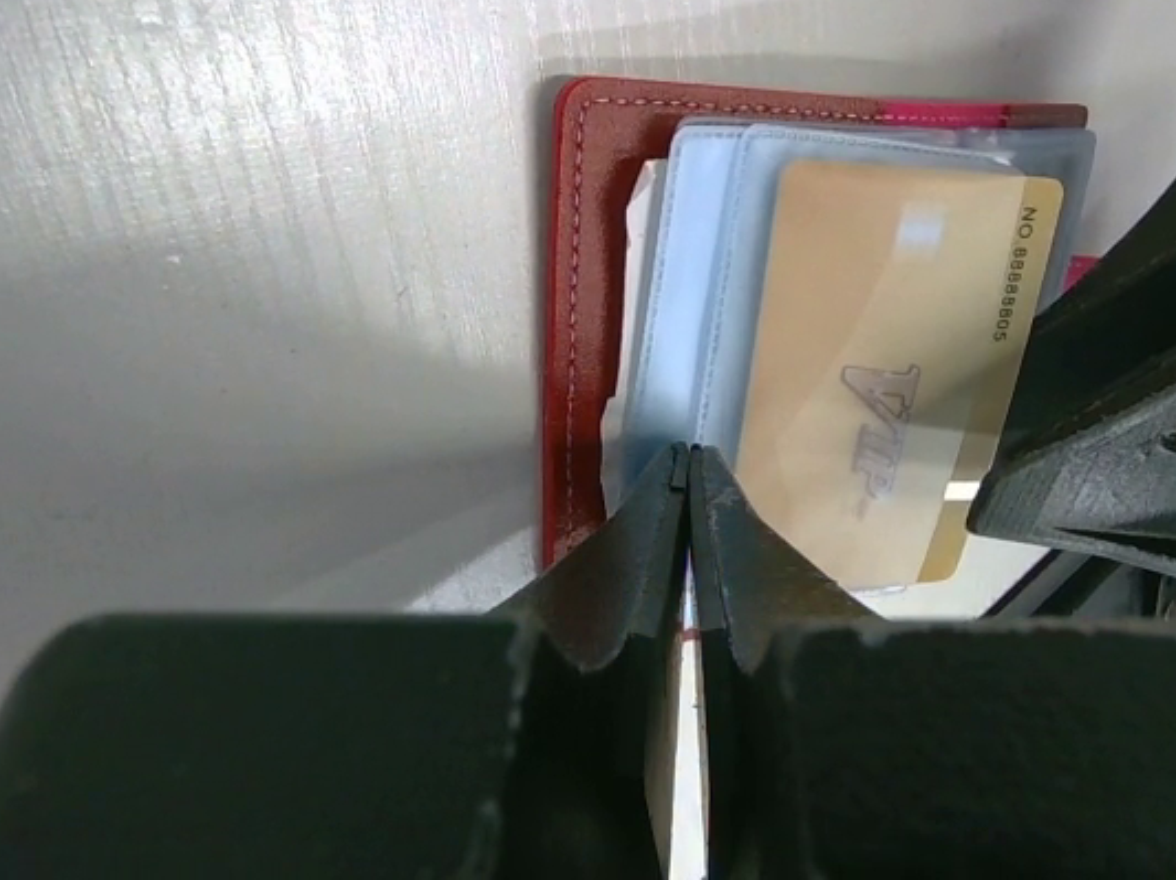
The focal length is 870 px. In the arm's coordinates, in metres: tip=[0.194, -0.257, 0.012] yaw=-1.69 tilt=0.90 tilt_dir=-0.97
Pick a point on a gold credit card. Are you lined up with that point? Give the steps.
Gold credit card: pixel (901, 290)
Going straight down, the gripper lands at: (665, 455)
Error right in the image: about 0.032 m
Error up in the image: about 0.029 m
Image right, in the arm's axes = (cos(yaw), sin(yaw)) = (cos(-1.69), sin(-1.69)) = (-0.119, -0.993)
Image up, in the arm's axes = (-sin(yaw), cos(yaw)) = (0.993, -0.119)
Move = error right * image right + error up * image up = 0.032 * (-0.119, -0.993) + 0.029 * (0.993, -0.119) = (0.025, -0.035) m
Goal = tip + move = (0.194, -0.257) + (0.025, -0.035) = (0.219, -0.292) m
Length of the move = sqrt(0.025^2 + (-0.035)^2) = 0.043 m
Lined up (within 0.02 m)? 0.043 >= 0.02, so no
